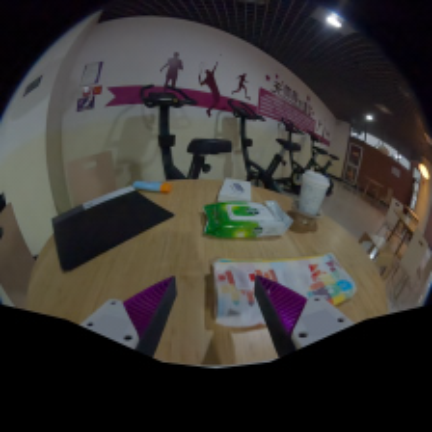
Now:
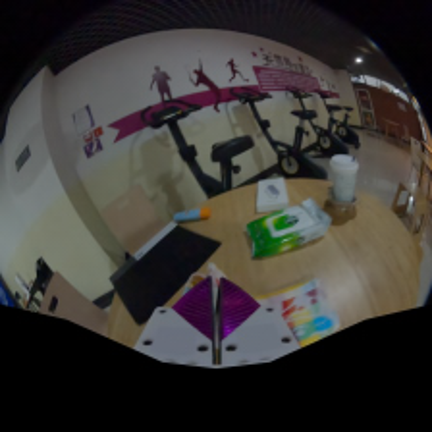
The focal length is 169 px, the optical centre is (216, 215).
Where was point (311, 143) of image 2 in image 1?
[283, 177]
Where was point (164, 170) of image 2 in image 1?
[137, 151]
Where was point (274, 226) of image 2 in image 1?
[233, 211]
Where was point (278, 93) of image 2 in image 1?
[272, 120]
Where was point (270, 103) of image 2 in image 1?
[261, 126]
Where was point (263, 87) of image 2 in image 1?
[260, 110]
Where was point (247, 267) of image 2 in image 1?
[196, 242]
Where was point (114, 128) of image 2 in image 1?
[112, 92]
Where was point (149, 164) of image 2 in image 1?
[126, 140]
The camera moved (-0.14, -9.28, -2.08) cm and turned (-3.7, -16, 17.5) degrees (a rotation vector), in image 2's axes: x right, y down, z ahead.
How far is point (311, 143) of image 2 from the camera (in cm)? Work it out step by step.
In image 1: (283, 177)
Lens distortion: too large to triangulate
Estimated depth ≈ 310.2 cm
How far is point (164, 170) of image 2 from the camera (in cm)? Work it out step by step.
In image 1: (137, 151)
Lens distortion: too large to triangulate
Estimated depth ≈ 183.2 cm
